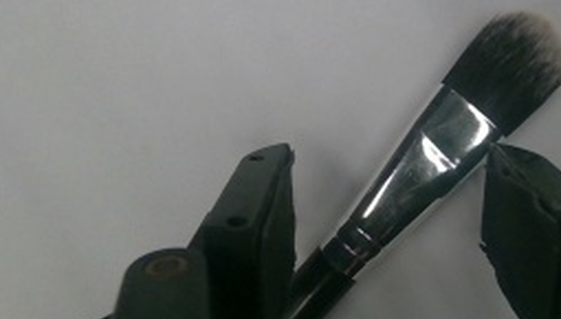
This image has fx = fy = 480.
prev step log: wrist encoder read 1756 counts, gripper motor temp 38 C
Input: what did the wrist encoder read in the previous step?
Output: The wrist encoder read 1756 counts.
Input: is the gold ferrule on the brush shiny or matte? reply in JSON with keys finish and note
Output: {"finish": "shiny", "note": "the ferrule is silver, not gold"}
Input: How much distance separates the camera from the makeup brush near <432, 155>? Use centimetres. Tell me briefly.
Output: About 10.7cm.
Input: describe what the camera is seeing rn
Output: A makeup brush with dark bristles and a shiny metal ferrule lies on a plain pale surface between the two dark gripper fingers.
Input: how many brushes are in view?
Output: There is one brush in view.
